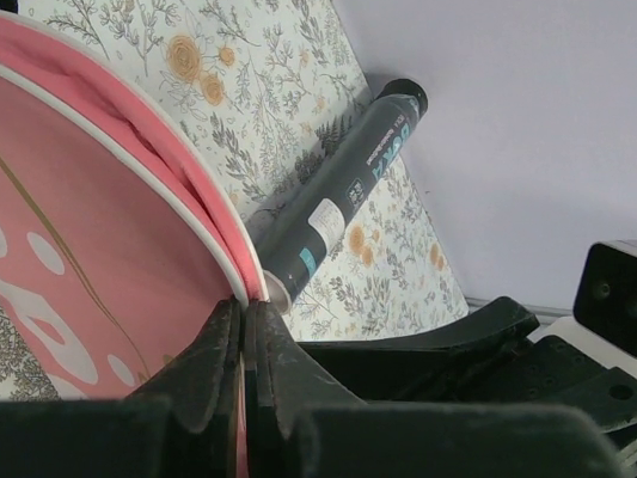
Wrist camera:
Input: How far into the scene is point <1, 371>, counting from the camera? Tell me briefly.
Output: Around 0.315m.
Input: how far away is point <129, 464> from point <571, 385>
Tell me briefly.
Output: Roughly 0.216m.
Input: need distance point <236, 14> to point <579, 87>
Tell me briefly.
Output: Close to 0.419m.
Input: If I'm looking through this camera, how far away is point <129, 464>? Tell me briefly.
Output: I'd estimate 0.030m.
